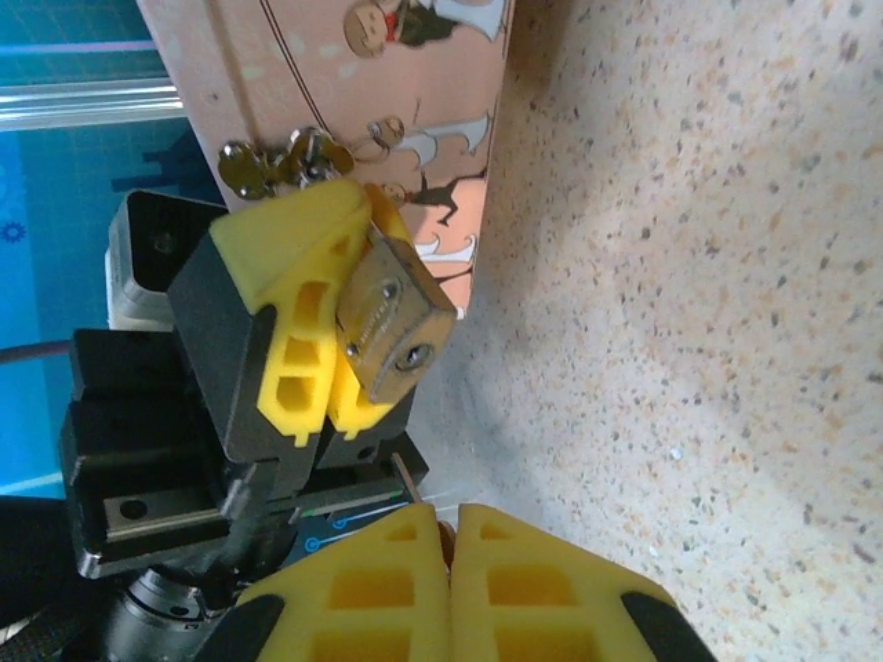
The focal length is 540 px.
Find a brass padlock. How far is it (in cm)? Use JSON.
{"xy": [393, 324], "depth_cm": 11.5}
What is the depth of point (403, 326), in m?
0.113
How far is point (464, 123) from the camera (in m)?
0.151
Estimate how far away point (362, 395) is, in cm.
14.4
